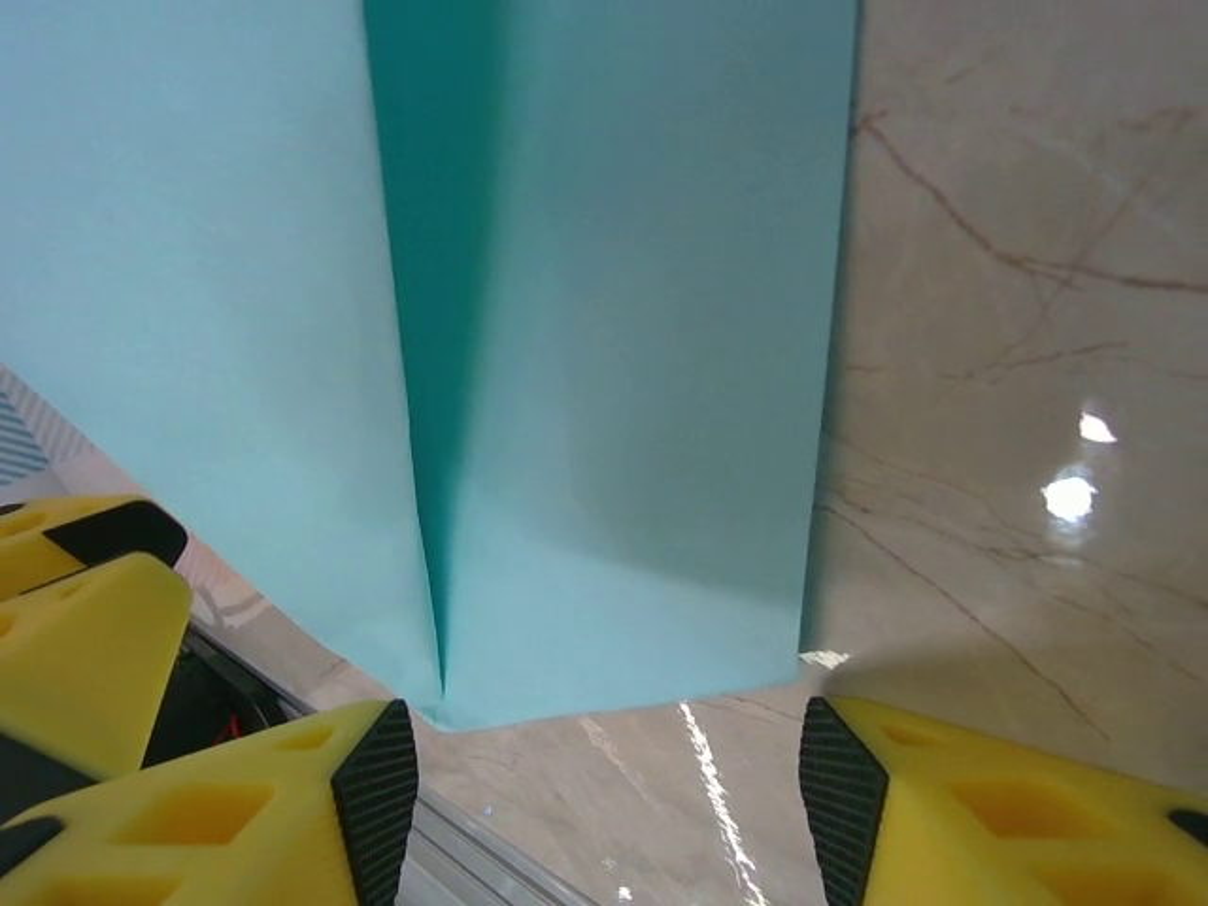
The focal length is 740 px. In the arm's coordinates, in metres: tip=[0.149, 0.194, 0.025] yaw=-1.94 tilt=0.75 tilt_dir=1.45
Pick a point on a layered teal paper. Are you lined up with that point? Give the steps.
Layered teal paper: pixel (610, 178)
Where the gripper would land if lowered vertically: (680, 661)
Error right in the image ≈ -0.010 m
Error up in the image ≈ 0.063 m
Image right, in the arm's axes = (cos(yaw), sin(yaw)) = (cos(-1.94), sin(-1.94)) = (-0.361, -0.933)
Image up, in the arm's axes = (-sin(yaw), cos(yaw)) = (0.933, -0.361)
Move = error right × image right + error up × image up = -0.010 × (-0.361, -0.933) + 0.063 × (0.933, -0.361) = (0.062, -0.013) m
New position = tip + move = (0.149, 0.194) + (0.062, -0.013) = (0.211, 0.181) m
Length of the move = √(0.062² + (-0.013)²) = 0.063 m
Lined up (within 0.02 m)? 0.063 ≥ 0.02, so no
